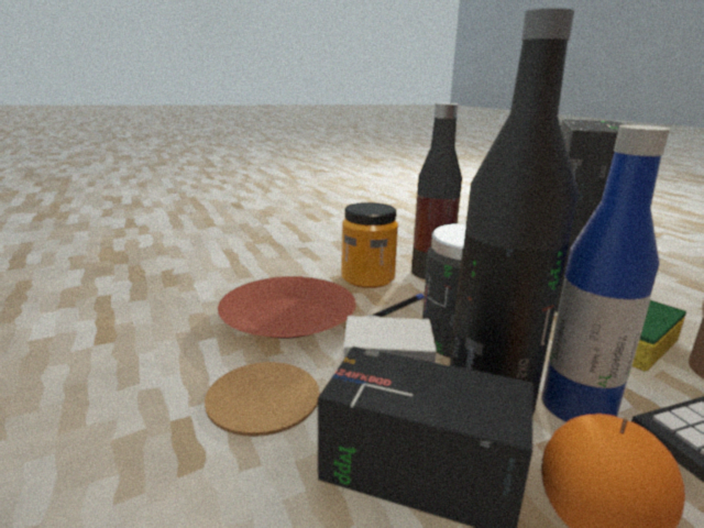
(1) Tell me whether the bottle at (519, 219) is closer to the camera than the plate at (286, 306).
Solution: Yep
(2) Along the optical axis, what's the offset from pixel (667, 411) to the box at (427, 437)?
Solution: -9.9 centimeters
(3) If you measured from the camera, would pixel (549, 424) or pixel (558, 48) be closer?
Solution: Pixel (558, 48)
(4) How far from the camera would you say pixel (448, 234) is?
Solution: 45.8 centimeters
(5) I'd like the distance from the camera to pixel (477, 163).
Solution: 160.1 centimeters
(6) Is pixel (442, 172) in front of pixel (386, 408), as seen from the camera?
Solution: Nope
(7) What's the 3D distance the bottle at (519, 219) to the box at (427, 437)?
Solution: 15.5 centimeters
